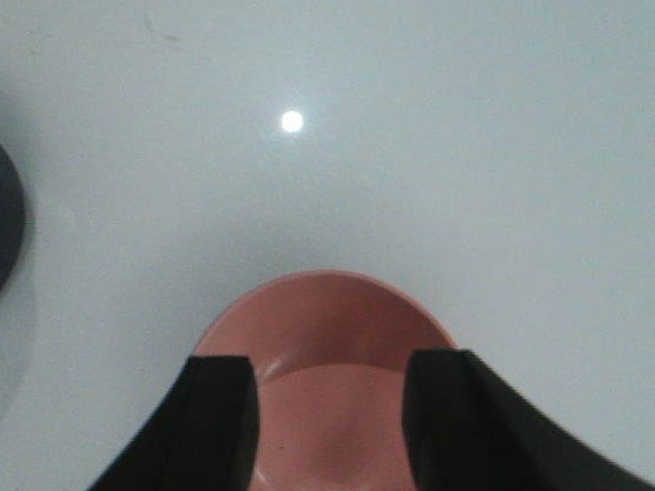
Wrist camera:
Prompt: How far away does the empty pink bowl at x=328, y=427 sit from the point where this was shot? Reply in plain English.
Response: Maybe 28.9 cm.

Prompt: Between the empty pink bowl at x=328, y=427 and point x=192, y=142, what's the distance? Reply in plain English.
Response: About 18.8 cm.

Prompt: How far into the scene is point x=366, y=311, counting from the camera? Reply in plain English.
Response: About 27.8 cm.

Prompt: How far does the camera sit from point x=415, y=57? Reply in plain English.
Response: Looks like 36.9 cm.

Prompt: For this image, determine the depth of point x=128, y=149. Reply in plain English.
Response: Point x=128, y=149 sits about 35.2 cm away.

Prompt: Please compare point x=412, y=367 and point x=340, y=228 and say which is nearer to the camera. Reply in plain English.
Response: Pretty sure it's point x=412, y=367.

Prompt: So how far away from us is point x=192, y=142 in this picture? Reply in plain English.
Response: The camera is 35.3 cm from point x=192, y=142.

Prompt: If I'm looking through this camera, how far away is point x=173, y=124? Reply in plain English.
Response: Somewhere near 35.7 cm.

